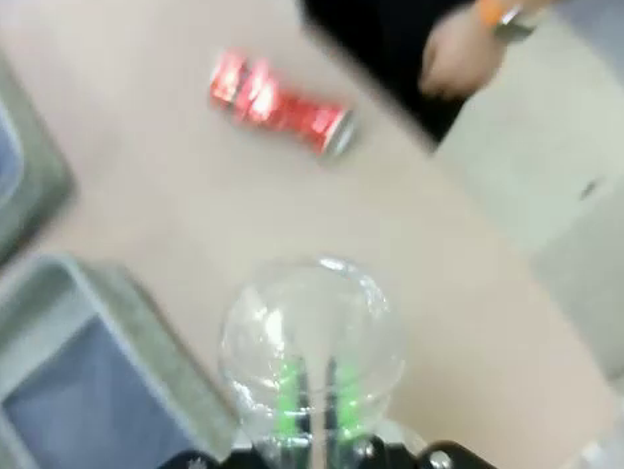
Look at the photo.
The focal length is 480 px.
The range from the camera to point (441,287) is 0.381 meters.
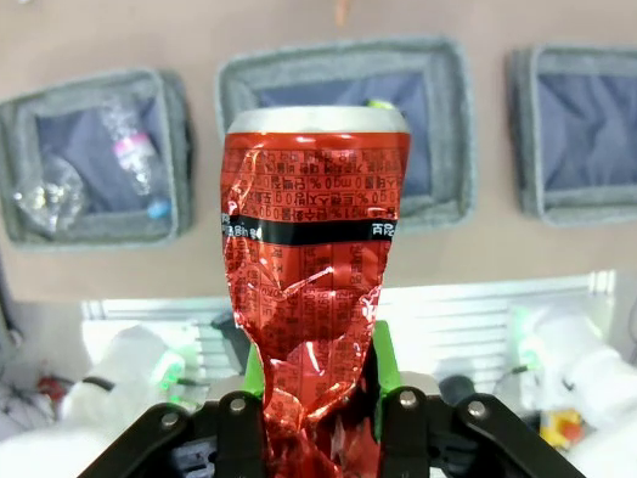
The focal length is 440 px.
The range from the camera to the crushed red can located at (315,301) is 0.106 meters.
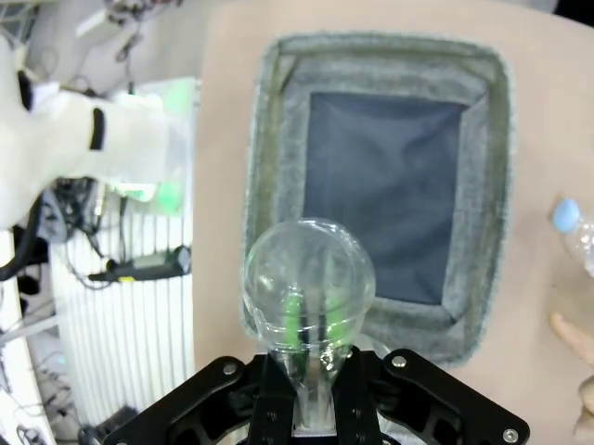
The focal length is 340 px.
The range from the camera to point (295,170) is 0.353 meters.
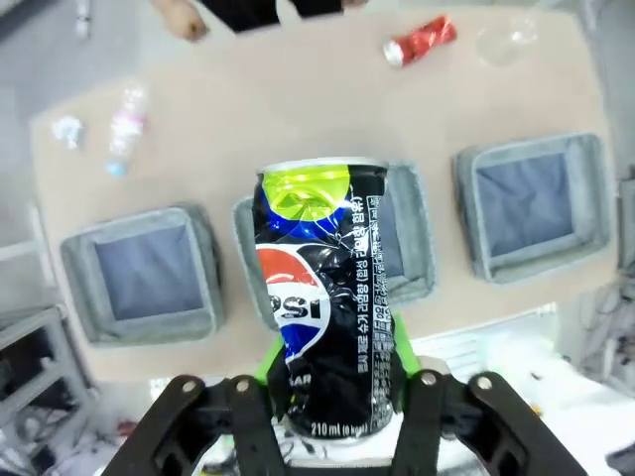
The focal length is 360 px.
The range from the camera to the dark blue Pepsi can located at (321,288) is 0.118 meters.
